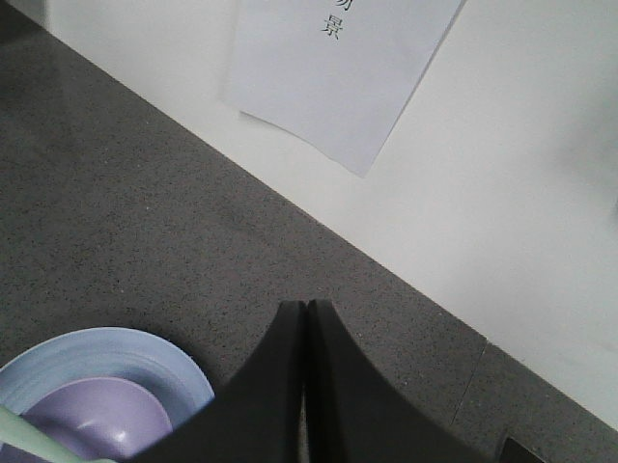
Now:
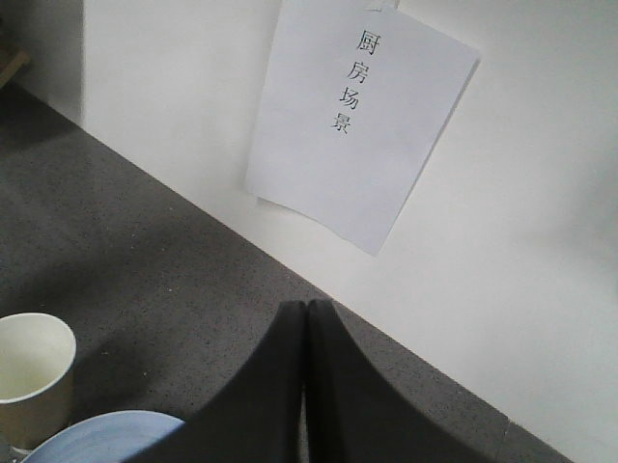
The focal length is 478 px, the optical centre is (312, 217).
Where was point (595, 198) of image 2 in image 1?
[602, 117]
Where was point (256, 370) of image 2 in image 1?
on the gripper
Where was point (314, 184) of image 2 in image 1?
[300, 98]
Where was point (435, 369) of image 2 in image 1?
[418, 292]
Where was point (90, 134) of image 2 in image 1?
[56, 37]
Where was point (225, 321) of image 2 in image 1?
[205, 241]
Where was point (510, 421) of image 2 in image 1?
[488, 341]
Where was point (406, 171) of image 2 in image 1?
[400, 84]
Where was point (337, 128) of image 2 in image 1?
[328, 33]
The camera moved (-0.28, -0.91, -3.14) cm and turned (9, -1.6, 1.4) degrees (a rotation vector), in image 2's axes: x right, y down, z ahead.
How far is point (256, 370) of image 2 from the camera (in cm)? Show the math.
In image 1: it moves with the camera, so can't triangulate
Depth by eye ≈ 8.3 cm
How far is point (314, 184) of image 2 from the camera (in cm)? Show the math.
In image 1: (300, 98)
Lens distortion: small
With the camera's turn undone = (300, 98) rotated by (-9, 1.6, -1.4) degrees = (312, 176)
Disparity in y = 176 - 184 = -8 px, too small to triangulate
Depth by eye ≈ 63.1 cm
